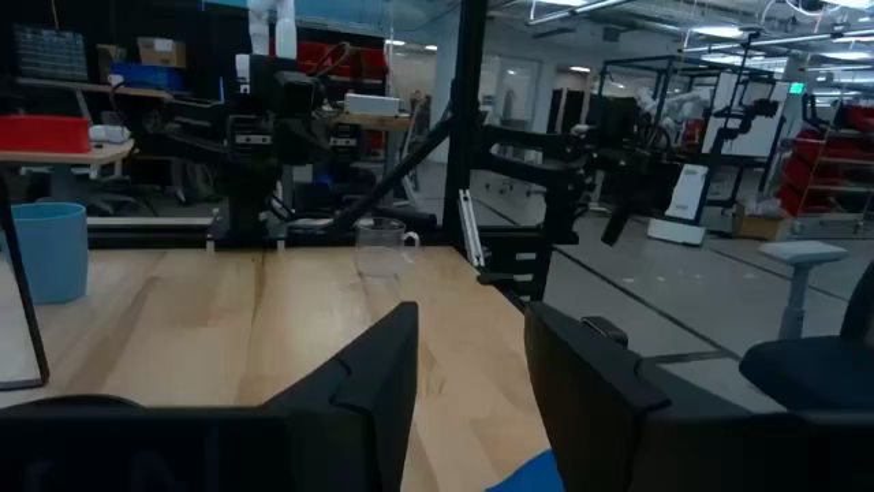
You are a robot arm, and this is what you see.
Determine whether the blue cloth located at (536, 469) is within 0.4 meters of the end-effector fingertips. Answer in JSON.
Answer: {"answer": true}
